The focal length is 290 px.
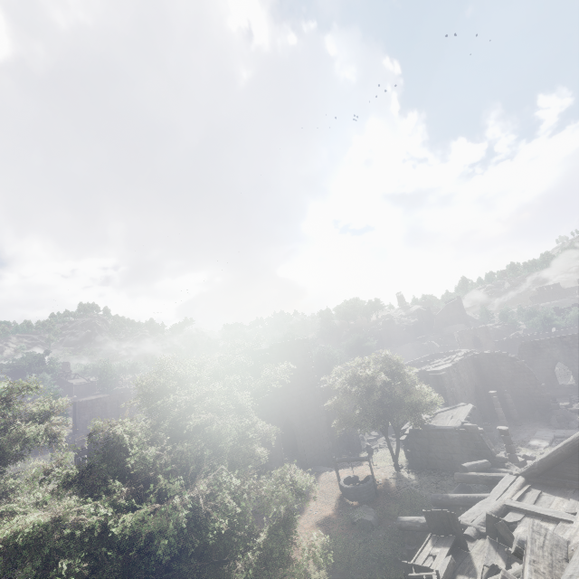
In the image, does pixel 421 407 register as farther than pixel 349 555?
Yes

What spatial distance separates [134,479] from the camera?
7.81 meters

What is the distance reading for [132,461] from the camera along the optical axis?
23.9 feet

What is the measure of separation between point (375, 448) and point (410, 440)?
31.3 ft

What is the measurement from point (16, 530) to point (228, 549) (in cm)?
444

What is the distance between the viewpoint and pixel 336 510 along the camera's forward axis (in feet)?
50.0

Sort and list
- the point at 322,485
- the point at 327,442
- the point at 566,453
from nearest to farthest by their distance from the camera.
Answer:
the point at 566,453 → the point at 322,485 → the point at 327,442

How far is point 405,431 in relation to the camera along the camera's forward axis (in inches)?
898

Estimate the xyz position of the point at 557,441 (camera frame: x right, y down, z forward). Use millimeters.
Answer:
(22281, 12587, 24047)

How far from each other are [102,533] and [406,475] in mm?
17716

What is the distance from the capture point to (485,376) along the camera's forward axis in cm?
3309

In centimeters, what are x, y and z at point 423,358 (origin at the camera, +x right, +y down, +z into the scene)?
(2101, 1083, 4528)

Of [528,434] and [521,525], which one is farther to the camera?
[528,434]

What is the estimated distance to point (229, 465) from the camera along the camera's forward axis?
32.0 feet

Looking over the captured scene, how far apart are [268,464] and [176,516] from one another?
1817 cm

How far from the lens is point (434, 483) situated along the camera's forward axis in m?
16.7

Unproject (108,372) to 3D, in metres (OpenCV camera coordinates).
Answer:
(-42.18, 19.25, 67.31)

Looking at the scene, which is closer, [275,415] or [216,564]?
[216,564]

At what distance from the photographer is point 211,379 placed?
1488 centimetres

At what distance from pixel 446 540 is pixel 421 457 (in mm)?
11857

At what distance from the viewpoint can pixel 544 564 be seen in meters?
3.28

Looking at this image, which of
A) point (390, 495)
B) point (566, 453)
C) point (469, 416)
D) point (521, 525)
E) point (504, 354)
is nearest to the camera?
point (521, 525)

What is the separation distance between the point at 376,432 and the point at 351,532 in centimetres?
1897
